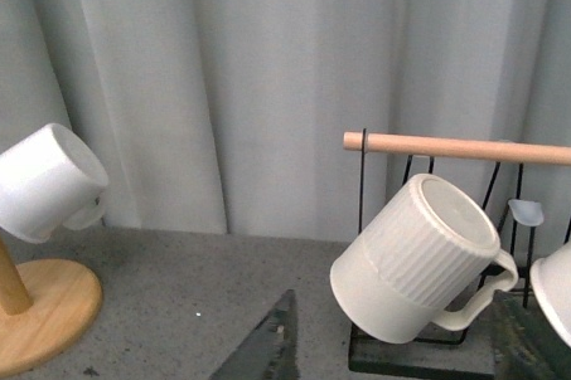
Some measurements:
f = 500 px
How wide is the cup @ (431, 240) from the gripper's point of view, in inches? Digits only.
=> 4.4
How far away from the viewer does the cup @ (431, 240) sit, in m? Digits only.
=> 0.303
